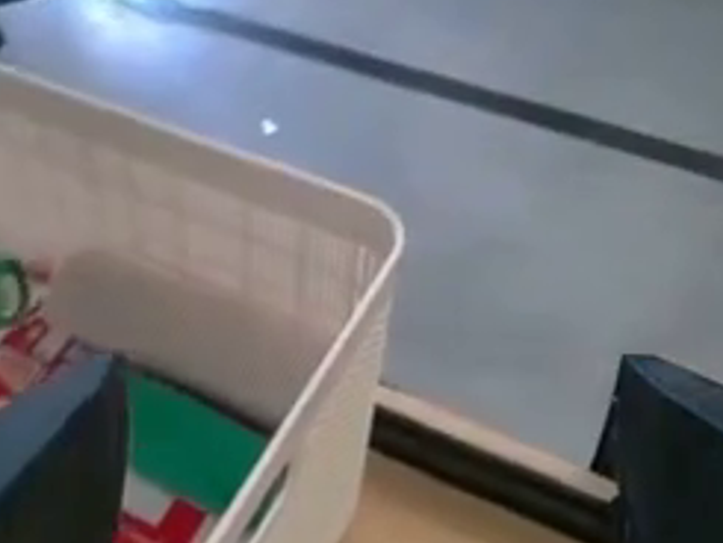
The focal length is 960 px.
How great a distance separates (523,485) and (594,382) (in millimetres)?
1141

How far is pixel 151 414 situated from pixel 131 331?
0.206 ft

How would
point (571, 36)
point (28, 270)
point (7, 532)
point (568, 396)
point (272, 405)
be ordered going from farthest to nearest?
point (571, 36)
point (568, 396)
point (28, 270)
point (272, 405)
point (7, 532)

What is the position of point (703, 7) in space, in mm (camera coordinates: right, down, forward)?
(827, -645, 2352)

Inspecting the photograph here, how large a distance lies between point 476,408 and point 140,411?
46.51 inches

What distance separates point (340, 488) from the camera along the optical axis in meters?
0.491

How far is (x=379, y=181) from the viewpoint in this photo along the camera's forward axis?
6.441ft

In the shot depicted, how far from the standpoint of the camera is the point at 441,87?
2.156 metres

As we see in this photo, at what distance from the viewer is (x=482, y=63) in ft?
7.253

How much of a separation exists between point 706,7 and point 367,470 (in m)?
2.110

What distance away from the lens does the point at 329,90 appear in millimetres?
2151

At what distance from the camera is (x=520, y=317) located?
173.6 cm

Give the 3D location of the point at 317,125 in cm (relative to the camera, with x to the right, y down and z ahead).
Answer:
(-9.9, -32.0, 207.6)

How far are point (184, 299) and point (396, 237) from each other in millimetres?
160

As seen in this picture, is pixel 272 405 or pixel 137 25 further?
pixel 137 25

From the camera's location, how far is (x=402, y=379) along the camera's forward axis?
64.97 inches

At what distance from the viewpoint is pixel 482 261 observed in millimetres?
1819

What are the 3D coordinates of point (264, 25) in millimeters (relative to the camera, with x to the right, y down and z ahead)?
(-241, -607, 2319)

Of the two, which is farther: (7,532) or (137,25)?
(137,25)

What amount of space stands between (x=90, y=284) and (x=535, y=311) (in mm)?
1295

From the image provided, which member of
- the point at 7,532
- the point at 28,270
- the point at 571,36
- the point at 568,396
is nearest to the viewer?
the point at 7,532

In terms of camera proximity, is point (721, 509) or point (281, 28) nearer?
point (721, 509)

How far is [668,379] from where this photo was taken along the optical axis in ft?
0.328
